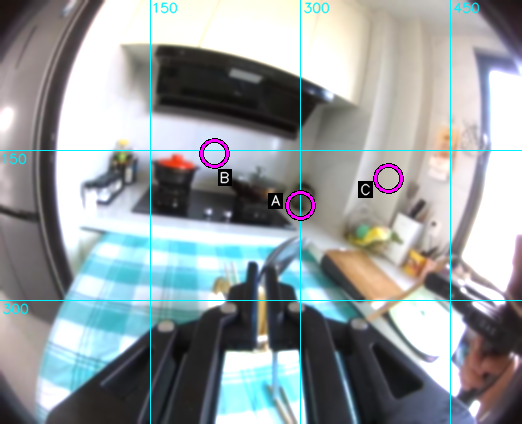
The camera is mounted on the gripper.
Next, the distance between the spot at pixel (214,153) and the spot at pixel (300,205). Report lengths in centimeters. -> It comes to 65.6 centimeters.
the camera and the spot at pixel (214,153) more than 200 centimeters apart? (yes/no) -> No.
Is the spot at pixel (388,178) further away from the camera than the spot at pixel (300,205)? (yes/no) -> No.
